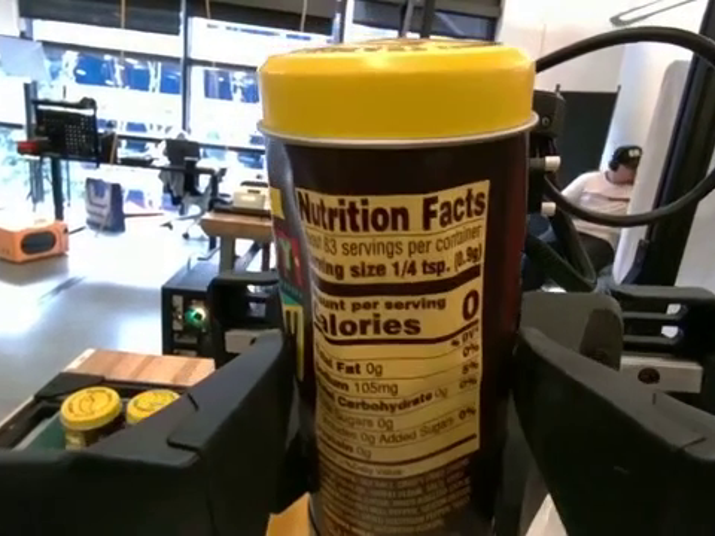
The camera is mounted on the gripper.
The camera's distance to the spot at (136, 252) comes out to 402.8 cm.
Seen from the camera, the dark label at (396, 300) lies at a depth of 8.4 cm.
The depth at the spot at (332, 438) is 9.7 cm.
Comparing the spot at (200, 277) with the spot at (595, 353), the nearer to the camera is the spot at (595, 353).
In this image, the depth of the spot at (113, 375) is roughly 69.0 cm.
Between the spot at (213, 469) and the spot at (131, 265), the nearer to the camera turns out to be the spot at (213, 469).
